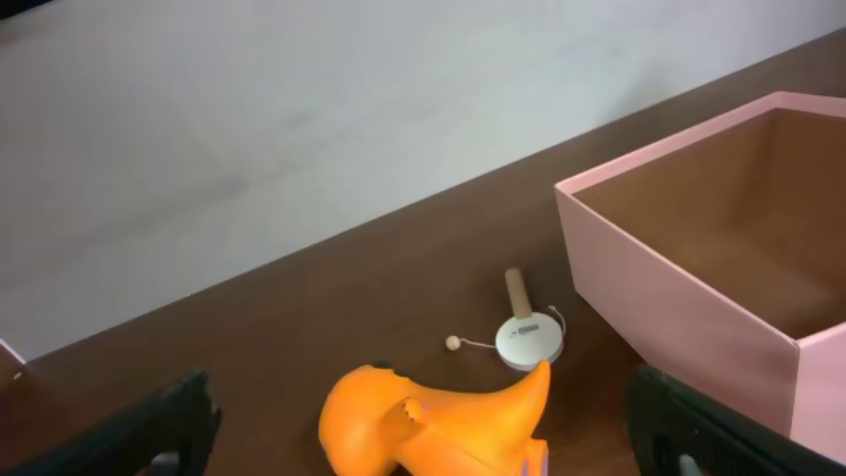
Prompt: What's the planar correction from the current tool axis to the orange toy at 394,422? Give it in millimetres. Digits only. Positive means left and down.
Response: [+16, +123]

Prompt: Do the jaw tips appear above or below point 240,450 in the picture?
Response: above

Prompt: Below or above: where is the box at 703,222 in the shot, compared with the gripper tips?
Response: above

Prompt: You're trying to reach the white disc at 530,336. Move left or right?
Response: right

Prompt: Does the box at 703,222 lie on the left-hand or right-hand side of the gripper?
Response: right

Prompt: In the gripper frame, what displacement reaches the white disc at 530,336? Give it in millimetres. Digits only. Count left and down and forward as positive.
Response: [-80, +136, +187]

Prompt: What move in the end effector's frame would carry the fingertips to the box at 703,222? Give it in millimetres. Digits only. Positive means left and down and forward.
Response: [-233, +72, +255]

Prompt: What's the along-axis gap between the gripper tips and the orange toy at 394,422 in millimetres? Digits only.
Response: 97

